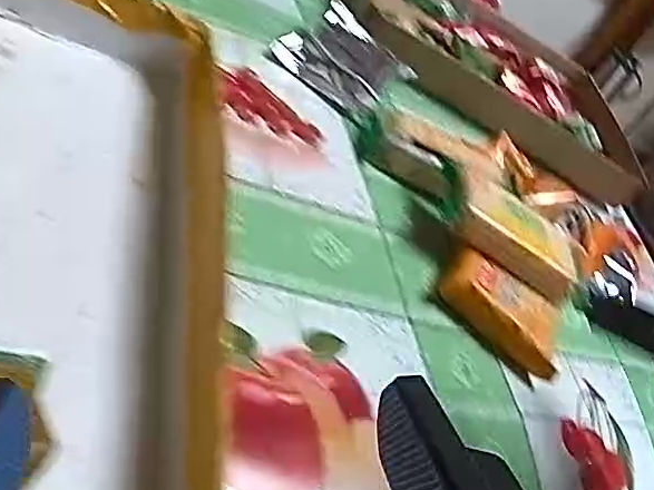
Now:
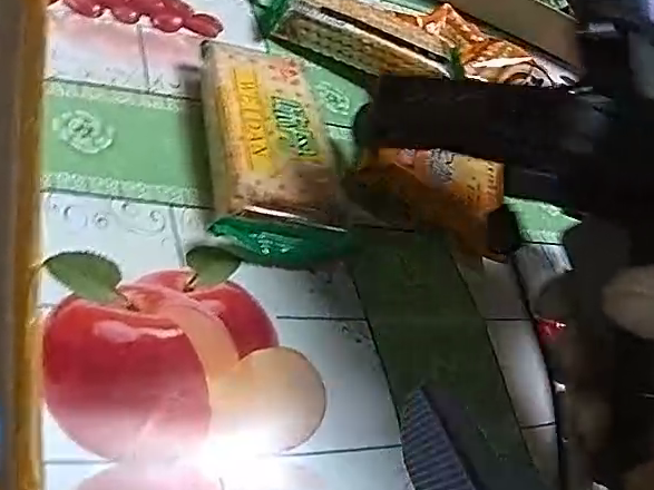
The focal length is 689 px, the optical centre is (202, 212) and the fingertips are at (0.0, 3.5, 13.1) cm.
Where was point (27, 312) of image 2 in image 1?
[217, 381]
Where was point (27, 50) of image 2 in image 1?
[196, 147]
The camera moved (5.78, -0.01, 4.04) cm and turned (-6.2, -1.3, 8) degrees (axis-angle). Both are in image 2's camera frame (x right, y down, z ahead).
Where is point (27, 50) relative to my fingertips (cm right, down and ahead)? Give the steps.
Same point in image 1: (196, 147)
Lens distortion: small
With the camera's turn undone = (196, 147) rotated by (6.2, 1.3, -8) degrees = (197, 71)
Parallax in x = 197 − 27 = 170 px
Pixels from centre = 197 − 202 = -5 px
Depth = (focal length × move right − pixels from centre × move ahead) / parallax = (689 × 5.78 − (-5) × 4.04) / 170 = (3982.42 − (-20.2)) / 170 = 4002.62 / 170 = 23.5 cm
Right of the camera ≈ -6.2 cm
Down from the camera ≈ -5.7 cm
From the fingertips = (right, down, depth) − fingertips = (-6.2, -5.7, 23.5) − (0.0, 3.5, 13.1) = (-6.2, -9.2, 10.4) cm
Would the fingertips close on that exact spot? no
